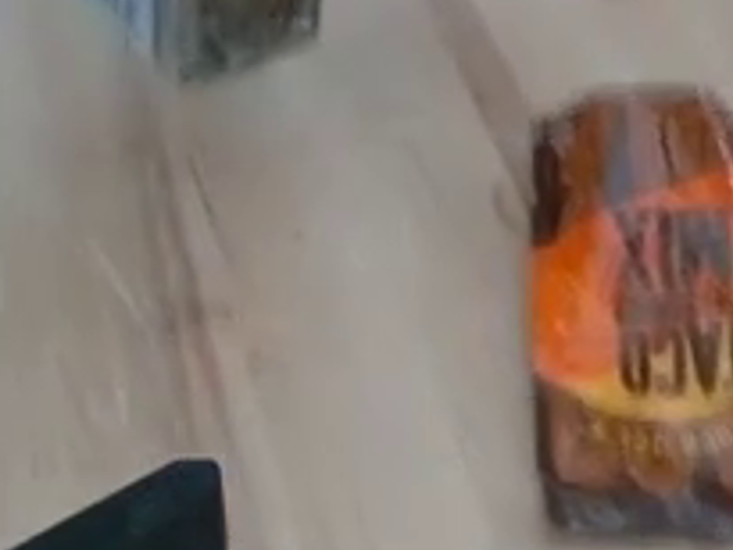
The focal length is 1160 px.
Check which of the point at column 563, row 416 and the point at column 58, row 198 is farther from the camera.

point at column 58, row 198

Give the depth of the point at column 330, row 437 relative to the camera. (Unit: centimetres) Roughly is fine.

29

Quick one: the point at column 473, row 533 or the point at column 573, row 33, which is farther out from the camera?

point at column 573, row 33

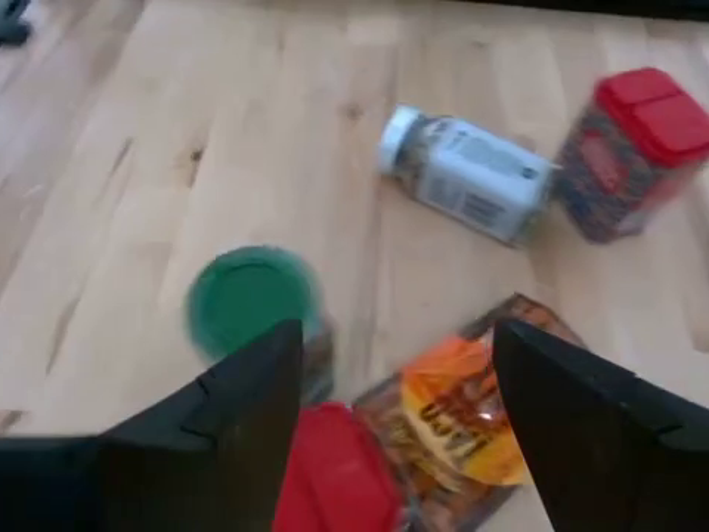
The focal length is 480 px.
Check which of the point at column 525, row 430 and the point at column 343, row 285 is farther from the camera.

point at column 343, row 285

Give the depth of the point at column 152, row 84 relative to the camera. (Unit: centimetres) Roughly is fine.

36

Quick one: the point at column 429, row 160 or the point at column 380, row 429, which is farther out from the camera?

point at column 429, row 160

